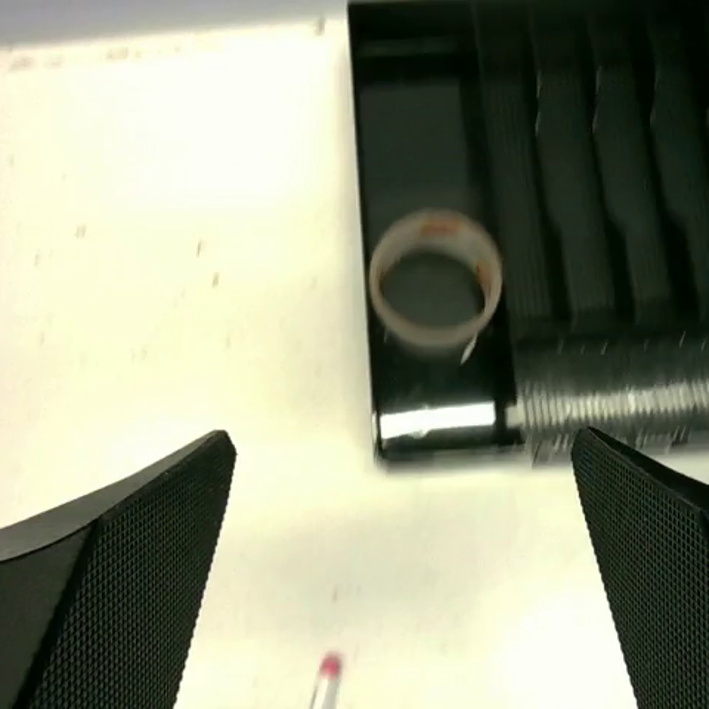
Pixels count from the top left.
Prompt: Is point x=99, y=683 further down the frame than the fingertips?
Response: yes

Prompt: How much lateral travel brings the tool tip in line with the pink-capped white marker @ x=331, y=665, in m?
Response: left: 0.046 m

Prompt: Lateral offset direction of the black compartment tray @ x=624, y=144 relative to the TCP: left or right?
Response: right

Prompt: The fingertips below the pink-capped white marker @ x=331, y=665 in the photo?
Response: no

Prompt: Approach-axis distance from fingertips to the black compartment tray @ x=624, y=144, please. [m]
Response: 0.307 m

